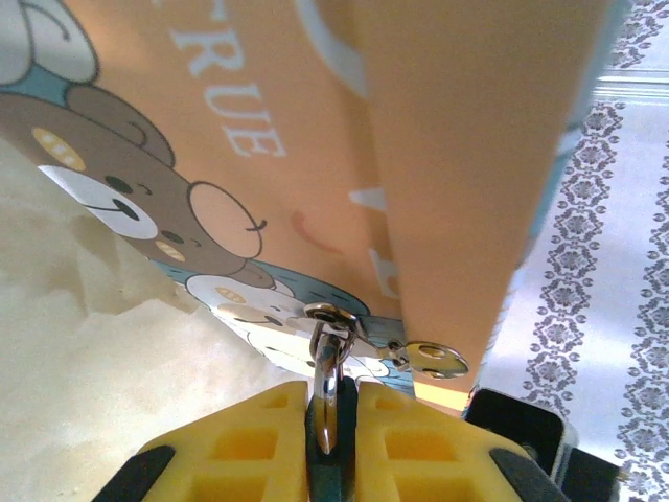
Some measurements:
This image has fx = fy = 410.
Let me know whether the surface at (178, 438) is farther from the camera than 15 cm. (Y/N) N
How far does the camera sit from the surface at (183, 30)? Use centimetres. about 3.5 cm
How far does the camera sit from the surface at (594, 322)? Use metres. about 0.631 m
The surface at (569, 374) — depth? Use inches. about 24.7 in
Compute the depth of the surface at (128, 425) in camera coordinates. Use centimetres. about 10.3 cm
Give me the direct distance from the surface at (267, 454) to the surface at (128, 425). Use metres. about 0.052 m
